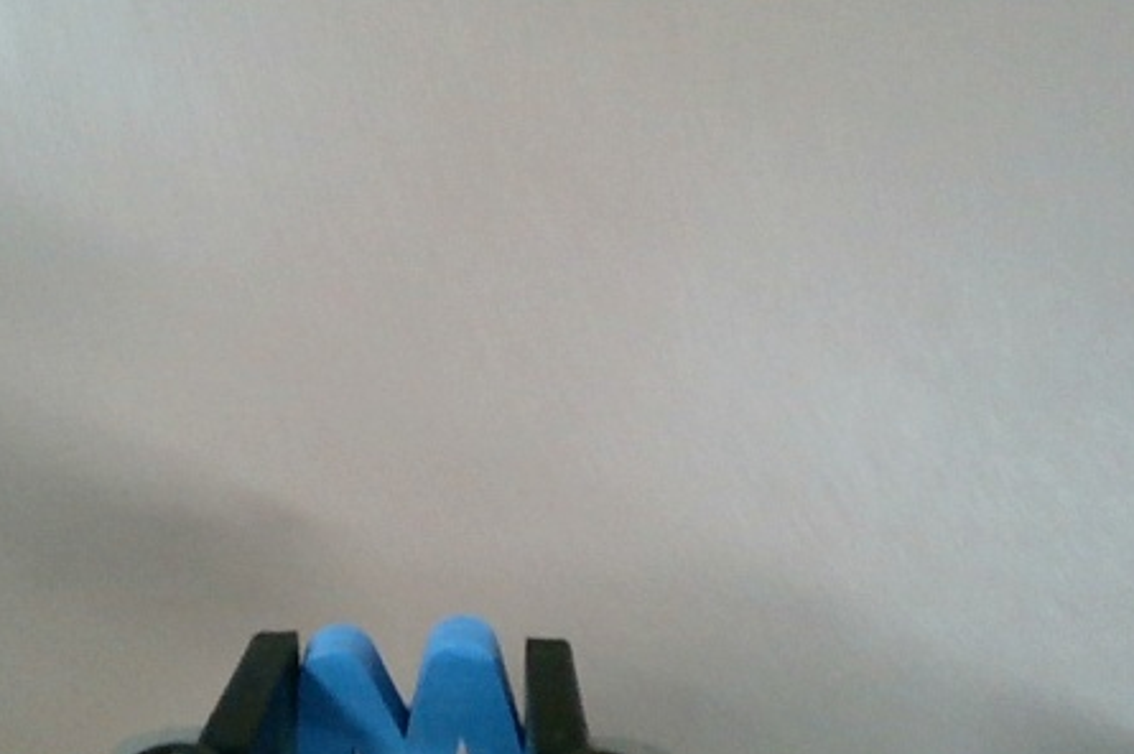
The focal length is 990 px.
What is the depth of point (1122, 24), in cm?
25.3
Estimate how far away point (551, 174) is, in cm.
24.4
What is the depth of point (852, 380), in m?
0.251
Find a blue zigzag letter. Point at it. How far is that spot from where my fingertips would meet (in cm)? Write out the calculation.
Where the fingertips would meet: at (409, 722), depth ~ 16.4 cm
Blue zigzag letter: at (352, 714), depth ~ 14.2 cm
Forward = object depth - fingertip depth = 14.2 - 16.4 = -2.2 cm
Right of the fingertips ~ -0.7 cm
Down from the fingertips ~ -1.0 cm
Straight-line distance = sqrt(forward**2 + right**2 + down**2) = sqrt((-2.2)**2 + (-0.7)**2 + (-1.0)**2) = 2.5 cm
